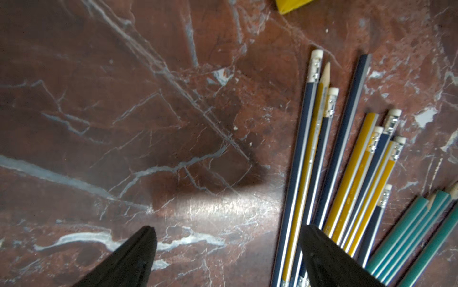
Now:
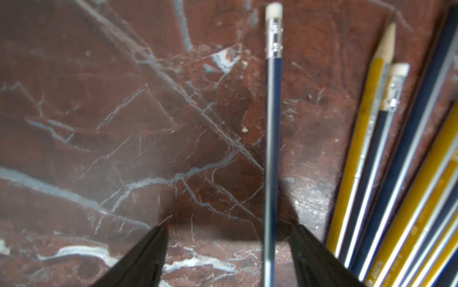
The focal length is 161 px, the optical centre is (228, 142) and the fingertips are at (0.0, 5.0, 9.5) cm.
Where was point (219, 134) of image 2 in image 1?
[216, 131]
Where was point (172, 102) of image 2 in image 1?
[180, 105]
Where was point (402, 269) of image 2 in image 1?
[342, 230]
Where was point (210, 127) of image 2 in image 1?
[209, 125]
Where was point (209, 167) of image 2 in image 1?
[207, 157]
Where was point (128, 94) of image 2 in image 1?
[144, 96]
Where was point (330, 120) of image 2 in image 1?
[294, 123]
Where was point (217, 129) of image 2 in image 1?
[215, 127]
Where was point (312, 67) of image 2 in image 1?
[282, 85]
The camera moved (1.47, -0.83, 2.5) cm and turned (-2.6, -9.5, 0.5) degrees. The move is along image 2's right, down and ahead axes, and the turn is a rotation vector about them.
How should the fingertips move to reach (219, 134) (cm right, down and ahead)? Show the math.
In image 1: (216, 131)
Lens distortion: small
Without the rotation = (216, 131) rotated by (2.6, 9.5, -0.5) degrees = (243, 124)
Shift in x = 243 - 219 = 24 px
Pixels from centre = 243 - 228 = 15 px
Depth = (focal length * move right - pixels from centre * move ahead) / shift = (161 * 1.47 - 15 * 2.5) / 24 = (236.67 - 37.5) / 24 = 199.17 / 24 = 8.3 cm
Right of the camera = (x - centre x) * depth / focal length = (219 - 228) * 8.3 / 161 = -0.5 cm
Down from the camera = (y - centre y) * depth / focal length = (134 - 142) * 8.3 / 161 = -0.4 cm
Offset = (right, down, depth) - fingertips = (-0.5, -0.4, 8.3) - (0.0, 5.0, 9.5) = (-0.5, -5.4, -1.2) cm
Between the fingers? no
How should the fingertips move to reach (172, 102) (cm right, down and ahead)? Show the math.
In image 1: (180, 105)
Lens distortion: small
Without the rotation = (180, 105) rotated by (2.6, 9.5, -0.5) degrees = (207, 99)
Shift in x = 207 - 172 = 35 px
Pixels from centre = 207 - 228 = -21 px
Depth = (focal length * move right - pixels from centre * move ahead) / shift = (161 * 1.47 - (-21) * 2.5) / 35 = (236.67 - (-52.5)) / 35 = 289.17 / 35 = 8.3 cm
Right of the camera ~ -2.9 cm
Down from the camera ~ -1.9 cm
Offset = (right, down, depth) - fingertips = (-2.9, -1.9, 8.3) - (0.0, 5.0, 9.5) = (-2.9, -6.9, -1.2) cm
Between the fingers? no
